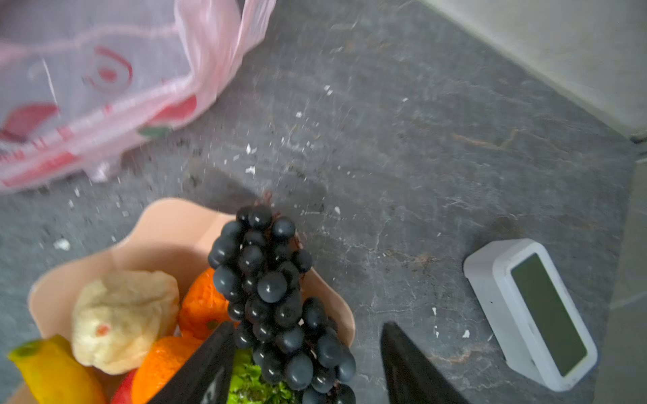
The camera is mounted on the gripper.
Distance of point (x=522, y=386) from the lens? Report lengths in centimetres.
Around 27.1 centimetres.
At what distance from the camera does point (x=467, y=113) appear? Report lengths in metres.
Around 0.327 metres.
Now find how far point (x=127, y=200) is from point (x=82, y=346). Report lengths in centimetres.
Around 15.1 centimetres.
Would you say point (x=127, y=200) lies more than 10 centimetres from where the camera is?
Yes.
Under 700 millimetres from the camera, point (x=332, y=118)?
Yes.
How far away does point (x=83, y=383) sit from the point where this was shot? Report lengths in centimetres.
Around 16.1 centimetres.
